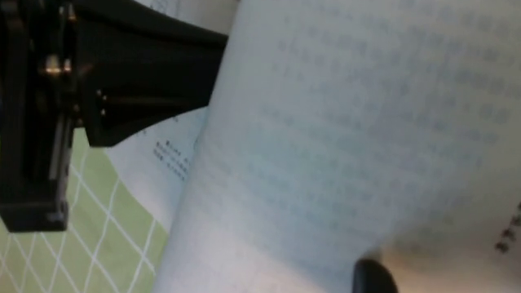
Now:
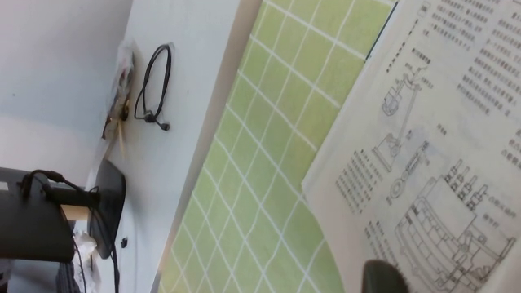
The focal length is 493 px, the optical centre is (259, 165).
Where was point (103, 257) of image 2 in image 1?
out of view
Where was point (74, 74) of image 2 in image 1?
out of view
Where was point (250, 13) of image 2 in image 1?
out of view
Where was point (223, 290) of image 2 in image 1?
[26, 244]
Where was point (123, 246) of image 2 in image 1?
out of view
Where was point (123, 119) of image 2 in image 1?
out of view
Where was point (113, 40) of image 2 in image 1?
out of view
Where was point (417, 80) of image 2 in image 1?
out of view
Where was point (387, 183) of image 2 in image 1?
hidden
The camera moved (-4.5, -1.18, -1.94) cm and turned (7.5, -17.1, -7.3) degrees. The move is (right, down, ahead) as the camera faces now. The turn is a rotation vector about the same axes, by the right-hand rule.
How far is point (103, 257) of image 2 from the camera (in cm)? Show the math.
Match in image 1: out of view, so can't triangulate
Depth by eye ≈ 91.1 cm
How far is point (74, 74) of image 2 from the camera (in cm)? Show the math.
Match in image 1: out of view, so can't triangulate
Depth by eye ≈ 131.4 cm
